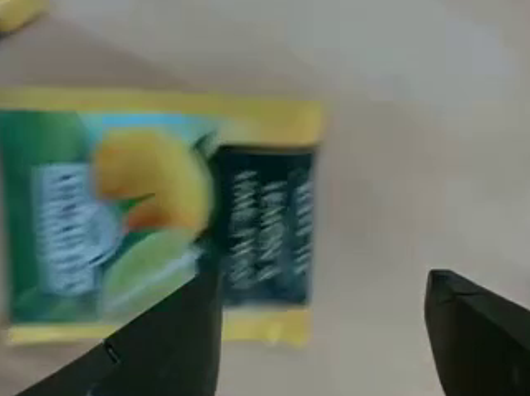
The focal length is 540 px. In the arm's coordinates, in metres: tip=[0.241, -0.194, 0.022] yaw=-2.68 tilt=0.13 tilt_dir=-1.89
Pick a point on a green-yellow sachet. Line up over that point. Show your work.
Green-yellow sachet: pixel (157, 221)
Spot straight below the gripper: (314, 250)
Error right in the picture ≈ -0.038 m
Error up in the picture ≈ 0.010 m
Picture right, in the arm's axes = (cos(yaw), sin(yaw)) = (cos(-2.68), sin(-2.68)) = (-0.895, -0.445)
Picture up, in the arm's axes = (-sin(yaw), cos(yaw)) = (0.445, -0.895)
Move = error right × picture right + error up × picture up = -0.038 × (-0.895, -0.445) + 0.010 × (0.445, -0.895) = (0.038, 0.008) m
Target = tip + move = (0.241, -0.194) + (0.038, 0.008) = (0.279, -0.186) m
Length of the move = √(0.038² + 0.008²) = 0.039 m
Already lined up (within 0.02 m)? 0.039 ≥ 0.02, so no
